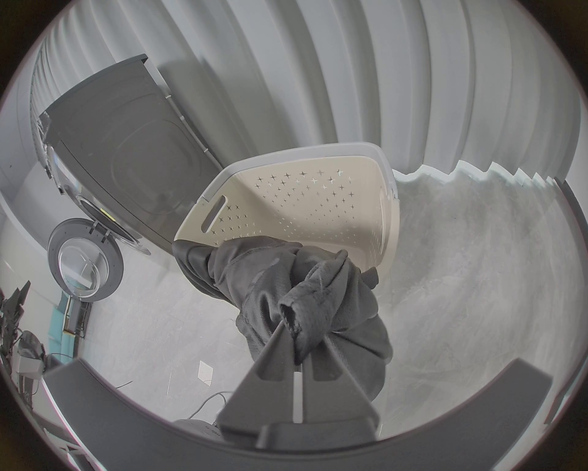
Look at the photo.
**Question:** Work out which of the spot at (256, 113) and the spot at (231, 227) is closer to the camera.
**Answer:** The spot at (231, 227).

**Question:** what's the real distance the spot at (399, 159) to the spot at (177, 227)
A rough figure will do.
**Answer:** 0.89 m.

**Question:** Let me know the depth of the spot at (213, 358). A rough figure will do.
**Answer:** 0.46 m.

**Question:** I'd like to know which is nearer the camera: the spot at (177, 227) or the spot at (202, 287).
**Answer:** The spot at (202, 287).

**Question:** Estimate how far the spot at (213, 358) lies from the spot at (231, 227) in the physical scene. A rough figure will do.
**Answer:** 0.50 m.

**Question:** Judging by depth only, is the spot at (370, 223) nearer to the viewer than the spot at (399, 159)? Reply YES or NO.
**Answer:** YES.

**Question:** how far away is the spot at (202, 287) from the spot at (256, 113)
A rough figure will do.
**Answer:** 0.64 m.

